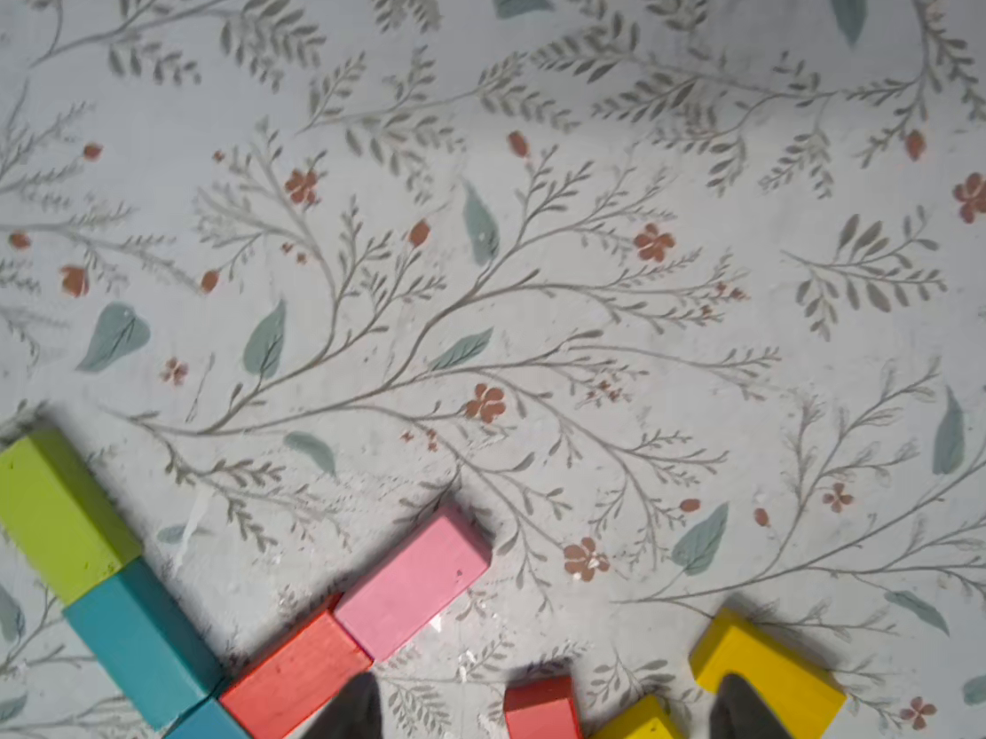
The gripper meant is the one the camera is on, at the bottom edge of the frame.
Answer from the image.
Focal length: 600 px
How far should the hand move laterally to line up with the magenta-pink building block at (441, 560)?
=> From here, 4.7 cm to the left.
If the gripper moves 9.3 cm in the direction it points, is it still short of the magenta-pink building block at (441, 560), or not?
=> yes
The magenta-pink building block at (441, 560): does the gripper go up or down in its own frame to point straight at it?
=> You'd move down.
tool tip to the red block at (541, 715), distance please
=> 17.7 cm in a straight line.
